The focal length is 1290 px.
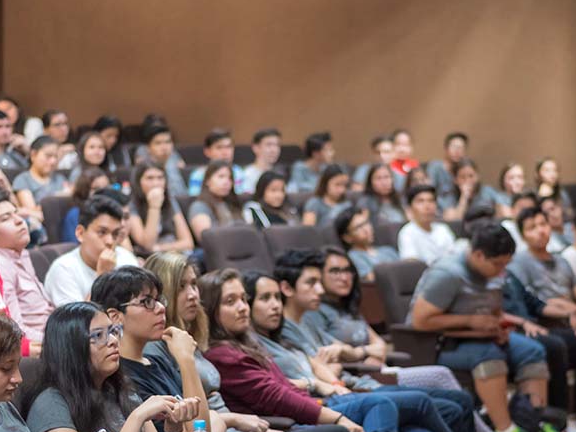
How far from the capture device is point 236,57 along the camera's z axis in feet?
34.3

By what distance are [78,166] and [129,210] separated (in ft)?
3.05

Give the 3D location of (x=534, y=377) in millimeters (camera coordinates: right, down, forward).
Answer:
(1039, 681, 5382)

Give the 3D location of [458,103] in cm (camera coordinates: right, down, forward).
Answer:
(135, -89, 1020)

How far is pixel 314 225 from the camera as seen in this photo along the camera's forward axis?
23.3 ft

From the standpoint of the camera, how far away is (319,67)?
34.1ft

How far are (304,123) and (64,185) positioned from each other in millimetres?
3803

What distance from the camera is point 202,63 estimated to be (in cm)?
1047

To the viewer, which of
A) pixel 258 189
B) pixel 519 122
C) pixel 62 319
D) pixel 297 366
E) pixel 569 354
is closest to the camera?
pixel 62 319

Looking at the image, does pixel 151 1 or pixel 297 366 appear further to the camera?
pixel 151 1

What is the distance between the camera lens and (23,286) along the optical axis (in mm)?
4437

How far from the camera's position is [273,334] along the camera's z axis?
4151mm

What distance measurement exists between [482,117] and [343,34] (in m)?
1.28

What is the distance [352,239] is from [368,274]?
0.20 metres

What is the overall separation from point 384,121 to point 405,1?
0.95m

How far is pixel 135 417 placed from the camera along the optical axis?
277 centimetres

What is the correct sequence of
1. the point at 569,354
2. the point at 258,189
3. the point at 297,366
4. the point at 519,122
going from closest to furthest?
the point at 297,366 < the point at 569,354 < the point at 258,189 < the point at 519,122

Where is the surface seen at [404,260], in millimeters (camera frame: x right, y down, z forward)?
(525, 200, 5821)

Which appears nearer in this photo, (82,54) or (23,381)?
(23,381)

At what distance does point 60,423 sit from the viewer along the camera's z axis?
2731 millimetres

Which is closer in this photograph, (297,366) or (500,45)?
(297,366)

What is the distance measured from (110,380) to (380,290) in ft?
9.24

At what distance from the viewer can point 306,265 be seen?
14.2 ft
